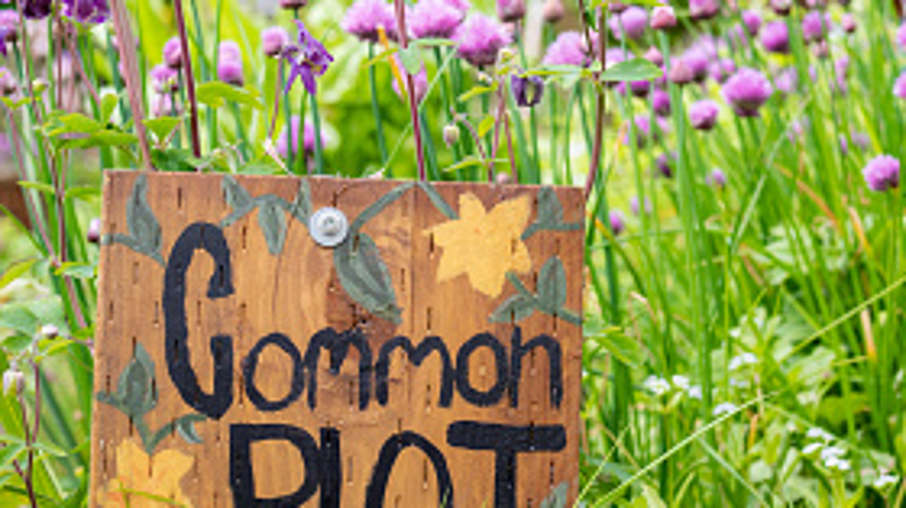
[request] The wooden plank near (x=344, y=373) is how far from the camera? Tell me briefly.
[reply] Estimated at 35.0 inches.
